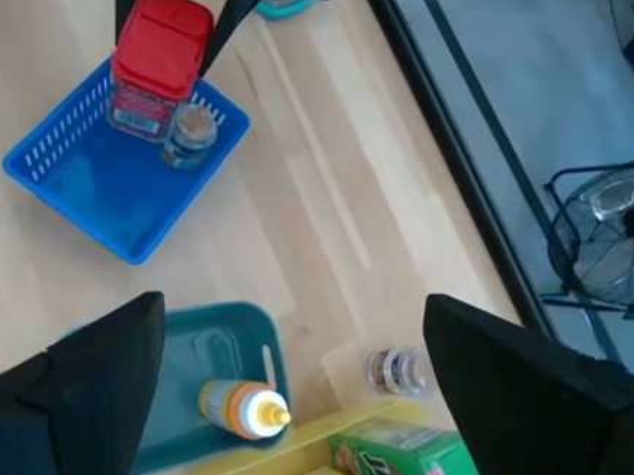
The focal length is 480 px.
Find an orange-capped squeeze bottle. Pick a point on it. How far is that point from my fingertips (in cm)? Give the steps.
Where the fingertips would meet: pixel (301, 316), depth ≈ 10.9 cm
Orange-capped squeeze bottle: pixel (245, 410), depth ≈ 28.7 cm
Ahead = object depth - fingertip depth = 28.7 - 10.9 = 17.8 cm
Right of the fingertips ≈ -1.7 cm
Down from the fingertips ≈ 8.8 cm
Distance = sqrt(ahead^2 + right^2 + down^2) = sqrt(17.8^2 + (-1.7)^2 + 8.8^2) = 19.9 cm
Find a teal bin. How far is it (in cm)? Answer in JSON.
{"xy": [185, 375], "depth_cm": 36.8}
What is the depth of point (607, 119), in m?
2.076
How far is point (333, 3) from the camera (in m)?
0.526
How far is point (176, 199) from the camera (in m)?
0.398
